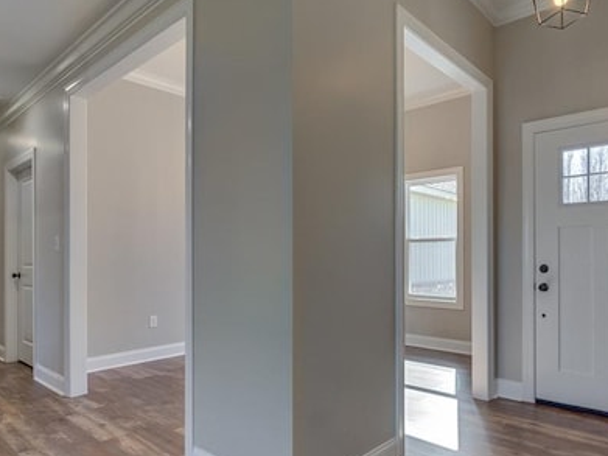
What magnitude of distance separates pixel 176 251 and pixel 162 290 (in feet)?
1.53

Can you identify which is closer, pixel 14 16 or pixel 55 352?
pixel 14 16

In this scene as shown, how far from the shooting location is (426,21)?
280 centimetres

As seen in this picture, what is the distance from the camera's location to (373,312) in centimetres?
232

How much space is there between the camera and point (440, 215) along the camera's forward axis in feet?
17.8

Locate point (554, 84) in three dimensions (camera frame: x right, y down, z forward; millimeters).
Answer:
(1901, -1082, 3227)

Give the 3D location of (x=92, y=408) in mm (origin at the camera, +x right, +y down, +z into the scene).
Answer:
(-1611, 1404, 3608)

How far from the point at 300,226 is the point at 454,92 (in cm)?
388

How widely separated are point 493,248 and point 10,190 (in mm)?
5394

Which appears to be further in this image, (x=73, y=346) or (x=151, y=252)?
(x=151, y=252)

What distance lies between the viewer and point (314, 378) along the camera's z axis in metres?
1.99

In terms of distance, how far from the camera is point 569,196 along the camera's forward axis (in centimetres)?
310

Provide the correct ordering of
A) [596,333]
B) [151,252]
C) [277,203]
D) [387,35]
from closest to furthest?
[277,203] → [387,35] → [596,333] → [151,252]

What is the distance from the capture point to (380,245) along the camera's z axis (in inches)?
93.2

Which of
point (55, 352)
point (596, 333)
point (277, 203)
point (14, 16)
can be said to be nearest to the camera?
point (277, 203)

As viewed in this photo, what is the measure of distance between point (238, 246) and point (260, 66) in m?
0.85

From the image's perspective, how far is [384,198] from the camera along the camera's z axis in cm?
241

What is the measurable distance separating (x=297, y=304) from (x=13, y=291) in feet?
16.1

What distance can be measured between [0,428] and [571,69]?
480 centimetres

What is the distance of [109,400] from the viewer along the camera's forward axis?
3.78 m

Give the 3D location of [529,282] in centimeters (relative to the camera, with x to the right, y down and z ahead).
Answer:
(175, 42, 326)

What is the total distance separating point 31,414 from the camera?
11.6ft

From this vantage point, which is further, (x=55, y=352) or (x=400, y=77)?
(x=55, y=352)
